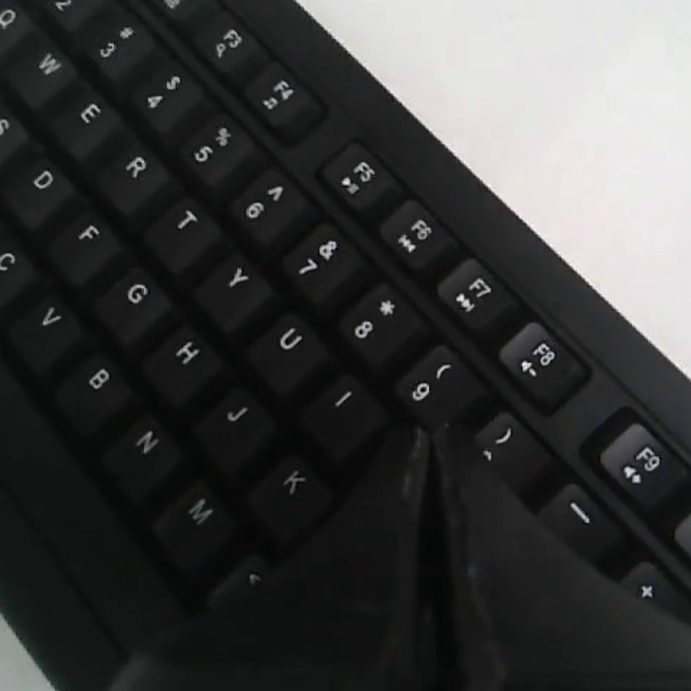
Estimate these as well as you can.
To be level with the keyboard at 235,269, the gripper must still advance 5 centimeters.
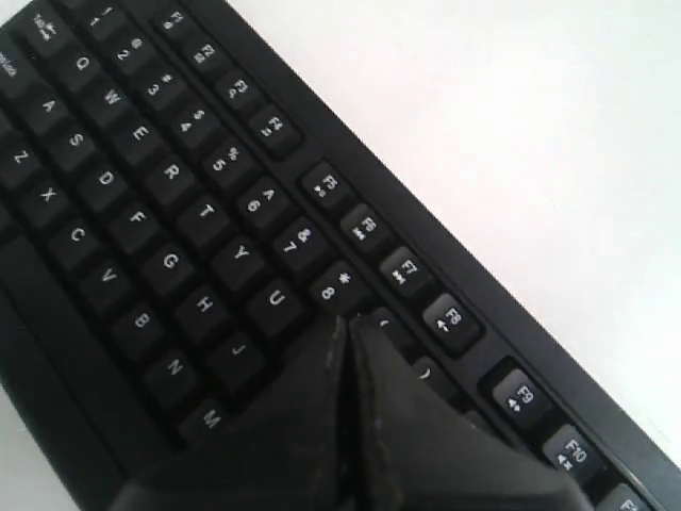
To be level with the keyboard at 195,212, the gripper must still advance 6 centimeters.
